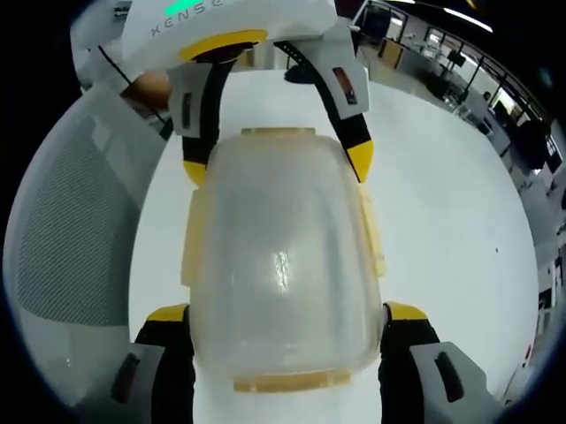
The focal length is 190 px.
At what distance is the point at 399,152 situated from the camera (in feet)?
0.81

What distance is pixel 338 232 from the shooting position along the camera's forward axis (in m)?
0.11

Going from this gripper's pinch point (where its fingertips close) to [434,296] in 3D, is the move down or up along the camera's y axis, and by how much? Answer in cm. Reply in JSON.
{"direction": "down", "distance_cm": 3.7}

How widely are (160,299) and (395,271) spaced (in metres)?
0.24

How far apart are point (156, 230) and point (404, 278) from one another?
0.28 m

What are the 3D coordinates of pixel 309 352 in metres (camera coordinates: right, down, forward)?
(0.012, 0.069, 0.077)

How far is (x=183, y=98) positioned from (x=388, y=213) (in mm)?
228

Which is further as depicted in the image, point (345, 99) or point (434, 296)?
point (434, 296)

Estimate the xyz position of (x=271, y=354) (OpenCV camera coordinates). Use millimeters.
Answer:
(-8, 70, 77)

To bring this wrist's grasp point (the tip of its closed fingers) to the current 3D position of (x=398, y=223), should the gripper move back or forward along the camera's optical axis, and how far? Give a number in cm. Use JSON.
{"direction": "forward", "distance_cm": 6.4}

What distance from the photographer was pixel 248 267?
102 mm

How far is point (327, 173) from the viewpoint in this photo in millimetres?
129

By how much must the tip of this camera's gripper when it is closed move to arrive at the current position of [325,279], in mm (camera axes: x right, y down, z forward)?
(11, -20, -28)

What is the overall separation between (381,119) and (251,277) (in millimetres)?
352

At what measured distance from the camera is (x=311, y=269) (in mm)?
103

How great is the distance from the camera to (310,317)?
0.09 m

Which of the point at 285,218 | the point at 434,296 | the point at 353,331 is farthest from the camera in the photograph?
the point at 434,296

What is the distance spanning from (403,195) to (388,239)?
7.4 centimetres

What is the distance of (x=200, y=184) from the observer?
0.489 ft

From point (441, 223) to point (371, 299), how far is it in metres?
0.20

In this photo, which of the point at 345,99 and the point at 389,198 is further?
the point at 389,198

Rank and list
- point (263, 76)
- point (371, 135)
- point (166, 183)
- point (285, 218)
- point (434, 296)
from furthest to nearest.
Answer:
point (263, 76) > point (371, 135) > point (166, 183) > point (434, 296) > point (285, 218)

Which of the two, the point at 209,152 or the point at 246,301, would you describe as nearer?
the point at 246,301

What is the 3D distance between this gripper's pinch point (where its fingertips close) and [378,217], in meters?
0.13

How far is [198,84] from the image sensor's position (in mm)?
84

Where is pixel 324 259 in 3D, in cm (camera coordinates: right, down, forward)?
(2.2, 2.4, 10.6)

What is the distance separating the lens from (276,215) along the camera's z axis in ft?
0.39
